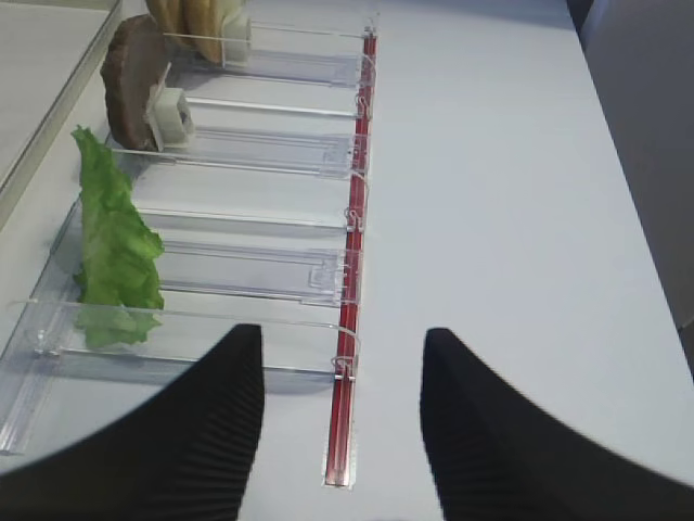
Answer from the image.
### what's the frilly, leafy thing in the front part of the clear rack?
looks like a lettuce leaf

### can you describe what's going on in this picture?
a gripper's two dark fingers are reaching in over a pale tabletop. on the left there's a clear plastic rack with a few slots, holding a leafy piece, a round flat patty-like item and some bun-like pieces towards the back. a long coloured strip runs along one side of the rack.

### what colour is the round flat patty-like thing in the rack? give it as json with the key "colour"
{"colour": "brown"}

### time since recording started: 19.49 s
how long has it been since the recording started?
19.49 s

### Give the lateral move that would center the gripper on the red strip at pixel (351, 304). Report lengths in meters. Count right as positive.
0.003

